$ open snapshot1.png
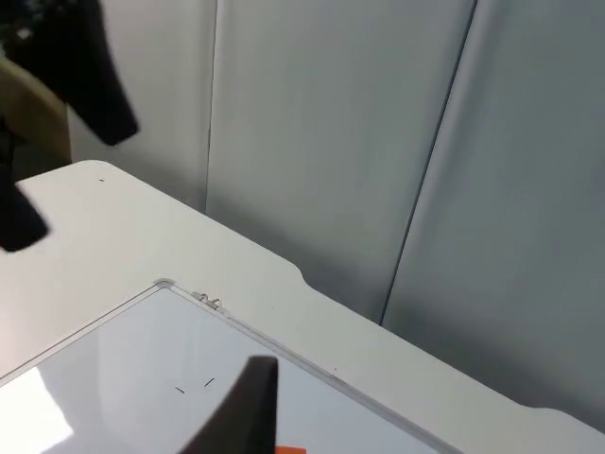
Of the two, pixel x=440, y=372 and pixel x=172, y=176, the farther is pixel x=172, y=176.
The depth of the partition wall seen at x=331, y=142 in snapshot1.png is 835mm.
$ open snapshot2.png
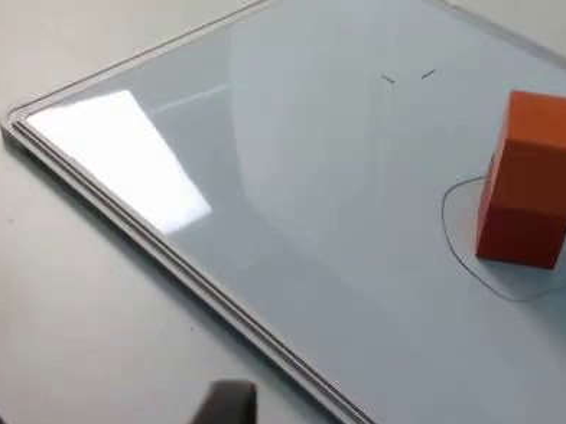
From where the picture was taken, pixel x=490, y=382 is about 490mm away.
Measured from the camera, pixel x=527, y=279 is 546mm away.
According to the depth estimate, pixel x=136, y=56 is 719mm from the camera.
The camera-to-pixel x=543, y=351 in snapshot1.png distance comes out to 761mm.
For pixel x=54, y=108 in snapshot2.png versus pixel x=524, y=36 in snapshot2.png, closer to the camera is pixel x=54, y=108 in snapshot2.png.
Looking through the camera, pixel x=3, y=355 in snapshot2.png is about 503mm away.
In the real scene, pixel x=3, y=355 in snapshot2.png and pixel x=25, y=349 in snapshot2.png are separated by 12mm, point to point.
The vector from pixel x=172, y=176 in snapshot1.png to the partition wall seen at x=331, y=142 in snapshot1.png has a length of 380mm.
